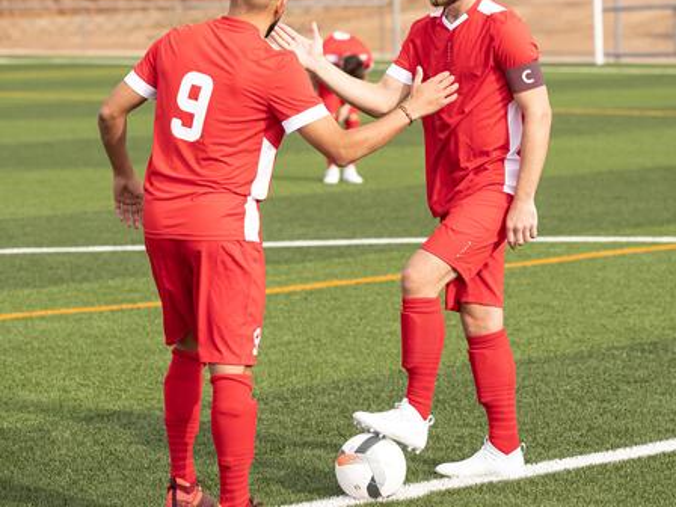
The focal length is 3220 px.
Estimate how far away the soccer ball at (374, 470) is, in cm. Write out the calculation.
Opposite edges: (334, 466), (407, 466)
Actual size: about 26.0 cm
Size in the image = 407 - 334 = 73 px
Distance from the camera = focal length * actual size / size in the image = 3220 * 26.0 / 73 = 1146.8 cm
